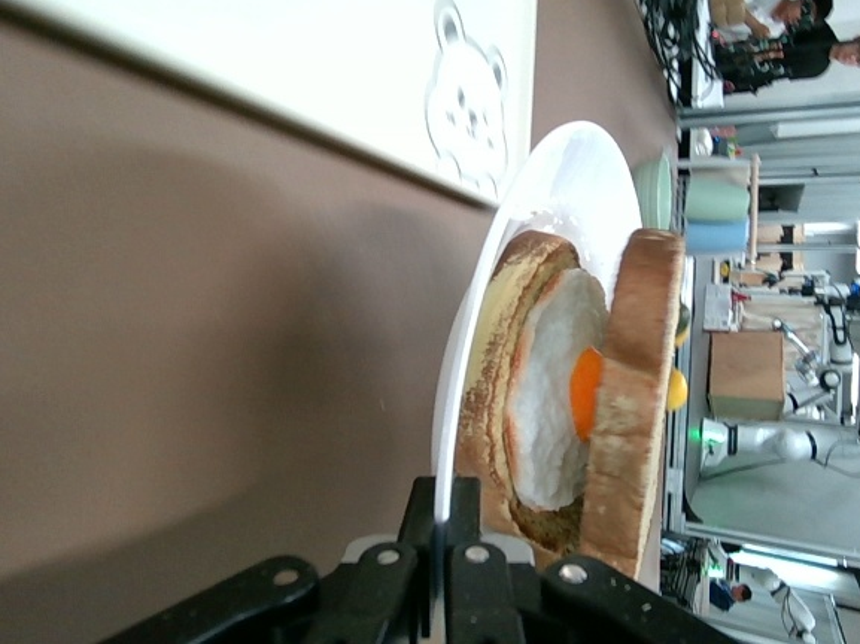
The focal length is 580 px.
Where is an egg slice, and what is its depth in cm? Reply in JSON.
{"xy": [564, 327], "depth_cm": 19.5}
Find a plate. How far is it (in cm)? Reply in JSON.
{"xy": [574, 193], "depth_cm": 23.5}
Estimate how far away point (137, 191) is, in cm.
16.9
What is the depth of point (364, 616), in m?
0.092
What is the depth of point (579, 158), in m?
0.221
